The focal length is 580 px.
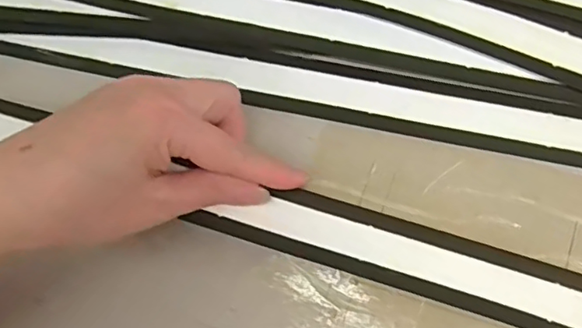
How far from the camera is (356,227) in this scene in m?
0.31

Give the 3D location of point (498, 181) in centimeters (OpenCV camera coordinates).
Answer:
(11.2, 1.0, 29.7)

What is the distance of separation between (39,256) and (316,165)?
15.4cm

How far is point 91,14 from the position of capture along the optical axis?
377 mm

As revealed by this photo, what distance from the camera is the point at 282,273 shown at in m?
0.31

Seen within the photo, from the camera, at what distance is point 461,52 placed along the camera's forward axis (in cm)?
31.6

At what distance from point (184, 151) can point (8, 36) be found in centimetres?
18.3

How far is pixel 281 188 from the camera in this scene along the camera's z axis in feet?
1.03

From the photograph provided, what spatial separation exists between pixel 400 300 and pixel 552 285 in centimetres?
7.9

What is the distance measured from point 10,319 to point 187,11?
0.20 metres

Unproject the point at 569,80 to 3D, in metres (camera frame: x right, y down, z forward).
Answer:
(0.154, -0.046, 0.297)

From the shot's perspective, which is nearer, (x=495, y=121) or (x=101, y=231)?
(x=101, y=231)

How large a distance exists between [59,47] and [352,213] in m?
0.21

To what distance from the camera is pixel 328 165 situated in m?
0.32

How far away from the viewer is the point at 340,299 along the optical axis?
11.81 inches

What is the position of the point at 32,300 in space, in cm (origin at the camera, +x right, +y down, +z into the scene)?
(-13.4, 7.3, 33.5)

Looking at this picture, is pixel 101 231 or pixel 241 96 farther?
pixel 241 96

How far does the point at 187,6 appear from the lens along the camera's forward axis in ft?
1.19

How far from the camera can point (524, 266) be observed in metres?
0.28
